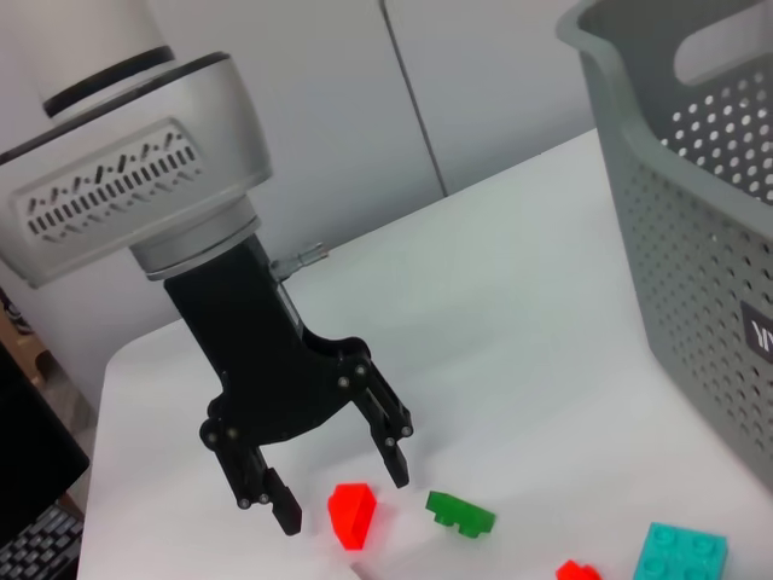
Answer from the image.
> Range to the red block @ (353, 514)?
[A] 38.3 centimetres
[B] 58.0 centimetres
A
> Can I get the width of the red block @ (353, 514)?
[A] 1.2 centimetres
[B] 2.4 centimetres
B
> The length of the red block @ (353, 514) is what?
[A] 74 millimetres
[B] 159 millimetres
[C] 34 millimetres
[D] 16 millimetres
C
